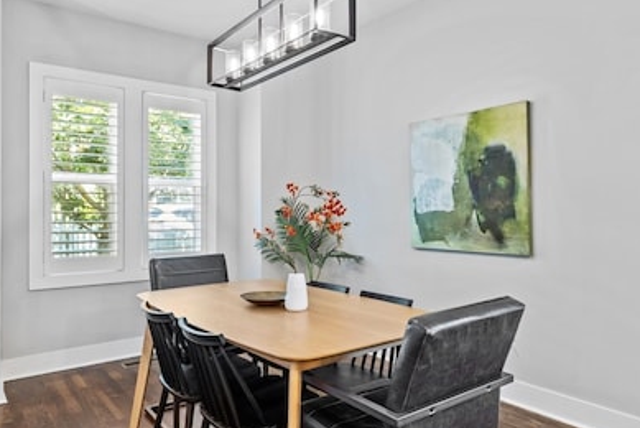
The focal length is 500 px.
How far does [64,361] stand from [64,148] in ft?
5.70

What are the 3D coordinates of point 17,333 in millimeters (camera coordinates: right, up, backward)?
(-2365, -930, -3940)

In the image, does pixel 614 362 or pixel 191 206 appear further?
pixel 191 206

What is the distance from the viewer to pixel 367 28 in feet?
14.3

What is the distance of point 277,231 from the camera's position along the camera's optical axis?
4.93 m

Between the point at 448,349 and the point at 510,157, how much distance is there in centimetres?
206

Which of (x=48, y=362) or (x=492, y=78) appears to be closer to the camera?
(x=492, y=78)

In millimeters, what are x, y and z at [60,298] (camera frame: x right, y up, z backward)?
(-2134, -693, -4138)

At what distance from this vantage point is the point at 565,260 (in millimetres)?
3064

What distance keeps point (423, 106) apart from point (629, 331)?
204cm

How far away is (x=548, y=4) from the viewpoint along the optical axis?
10.2ft

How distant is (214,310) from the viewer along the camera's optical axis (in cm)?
255

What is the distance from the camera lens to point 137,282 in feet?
14.9

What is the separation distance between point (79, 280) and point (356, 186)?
247 cm

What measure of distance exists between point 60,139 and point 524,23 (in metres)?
3.60

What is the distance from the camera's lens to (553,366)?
314 centimetres

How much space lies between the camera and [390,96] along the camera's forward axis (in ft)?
13.5

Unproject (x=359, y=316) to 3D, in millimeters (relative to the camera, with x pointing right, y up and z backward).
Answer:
(187, -485, -2387)

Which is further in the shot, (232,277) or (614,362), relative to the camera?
(232,277)

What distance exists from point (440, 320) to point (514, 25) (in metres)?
2.51

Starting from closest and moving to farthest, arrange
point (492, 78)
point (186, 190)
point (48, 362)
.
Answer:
1. point (492, 78)
2. point (48, 362)
3. point (186, 190)

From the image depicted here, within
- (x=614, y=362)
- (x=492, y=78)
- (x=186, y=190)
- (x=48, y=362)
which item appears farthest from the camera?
(x=186, y=190)

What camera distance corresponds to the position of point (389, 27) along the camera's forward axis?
4.14 m
